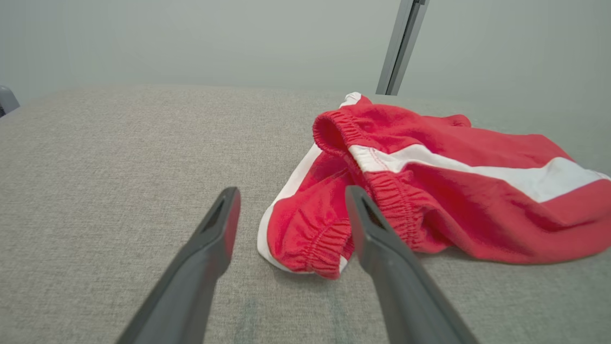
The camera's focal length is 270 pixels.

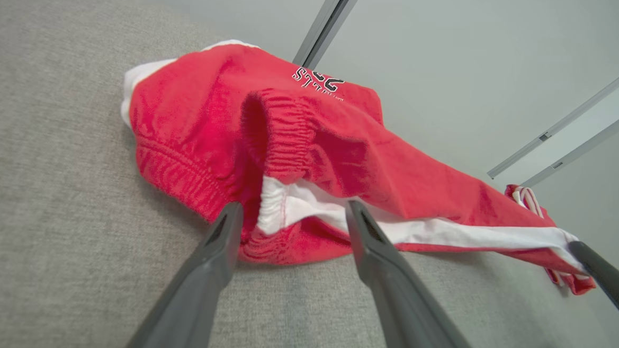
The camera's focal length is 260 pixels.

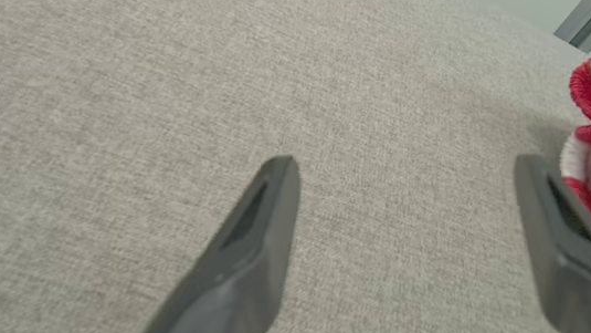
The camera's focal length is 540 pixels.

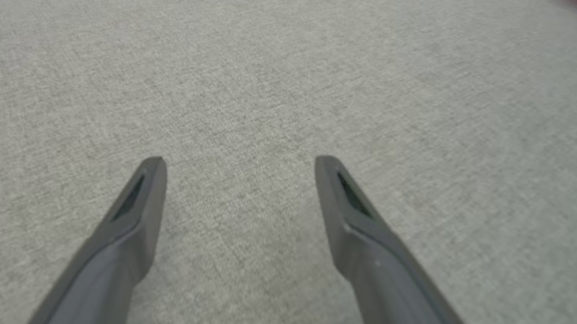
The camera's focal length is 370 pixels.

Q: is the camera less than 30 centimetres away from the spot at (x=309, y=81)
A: Yes.
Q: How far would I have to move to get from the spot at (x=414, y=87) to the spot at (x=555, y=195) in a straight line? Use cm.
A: 7.0 centimetres.
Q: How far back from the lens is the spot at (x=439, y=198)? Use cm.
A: 13.3 centimetres.
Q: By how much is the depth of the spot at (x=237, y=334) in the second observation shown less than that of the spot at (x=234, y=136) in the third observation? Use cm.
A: 7.8 centimetres.
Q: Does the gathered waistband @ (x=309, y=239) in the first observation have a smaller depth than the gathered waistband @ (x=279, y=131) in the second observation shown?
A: No.
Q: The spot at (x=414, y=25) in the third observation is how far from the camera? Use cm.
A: 27.9 centimetres.
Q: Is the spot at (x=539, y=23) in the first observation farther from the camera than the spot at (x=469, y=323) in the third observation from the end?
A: Yes.
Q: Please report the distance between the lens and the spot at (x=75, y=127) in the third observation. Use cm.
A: 16.7 centimetres.
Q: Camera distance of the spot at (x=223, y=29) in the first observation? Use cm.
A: 59.0 centimetres.
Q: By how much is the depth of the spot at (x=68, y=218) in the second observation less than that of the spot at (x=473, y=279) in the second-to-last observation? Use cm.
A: 8.1 centimetres.
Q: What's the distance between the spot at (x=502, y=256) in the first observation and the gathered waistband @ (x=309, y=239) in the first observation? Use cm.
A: 13.6 centimetres.
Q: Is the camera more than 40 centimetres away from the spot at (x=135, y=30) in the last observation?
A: No.
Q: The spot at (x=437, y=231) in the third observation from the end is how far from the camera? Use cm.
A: 20.3 centimetres.
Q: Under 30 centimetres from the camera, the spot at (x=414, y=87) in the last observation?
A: Yes.
